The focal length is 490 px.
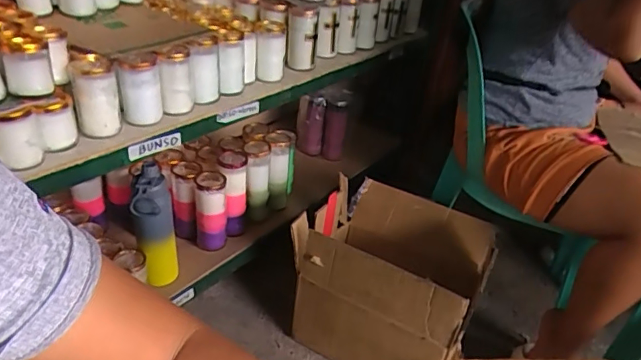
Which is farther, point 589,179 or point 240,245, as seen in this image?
point 240,245

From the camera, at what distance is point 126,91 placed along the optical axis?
82.8 cm

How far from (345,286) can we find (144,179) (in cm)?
48.5

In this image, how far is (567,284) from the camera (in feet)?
3.738

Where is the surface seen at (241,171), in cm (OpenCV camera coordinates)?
(-19.7, -2.1, 121.0)

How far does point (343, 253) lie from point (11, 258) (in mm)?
836

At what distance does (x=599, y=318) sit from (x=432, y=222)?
1.381 ft

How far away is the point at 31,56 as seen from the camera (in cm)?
70.4

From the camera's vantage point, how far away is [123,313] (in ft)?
0.899

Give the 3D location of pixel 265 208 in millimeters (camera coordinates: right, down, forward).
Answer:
(-152, 80, 1349)

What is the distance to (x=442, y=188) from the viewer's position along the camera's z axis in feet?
4.215

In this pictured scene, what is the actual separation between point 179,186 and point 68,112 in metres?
0.454

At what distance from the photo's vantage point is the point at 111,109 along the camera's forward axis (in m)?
0.815

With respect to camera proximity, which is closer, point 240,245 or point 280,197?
point 240,245

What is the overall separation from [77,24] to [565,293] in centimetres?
119.5

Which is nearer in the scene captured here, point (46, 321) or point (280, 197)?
point (46, 321)

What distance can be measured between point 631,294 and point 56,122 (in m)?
1.110

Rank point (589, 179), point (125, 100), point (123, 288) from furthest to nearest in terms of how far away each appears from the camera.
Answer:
1. point (589, 179)
2. point (125, 100)
3. point (123, 288)

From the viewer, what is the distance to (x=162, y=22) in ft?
3.363

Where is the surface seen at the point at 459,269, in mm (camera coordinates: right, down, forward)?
(354, 226, 1231)

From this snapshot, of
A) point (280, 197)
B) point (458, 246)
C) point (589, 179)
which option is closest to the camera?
point (589, 179)

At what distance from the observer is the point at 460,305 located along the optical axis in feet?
3.030

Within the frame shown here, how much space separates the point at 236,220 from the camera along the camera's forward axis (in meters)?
1.278
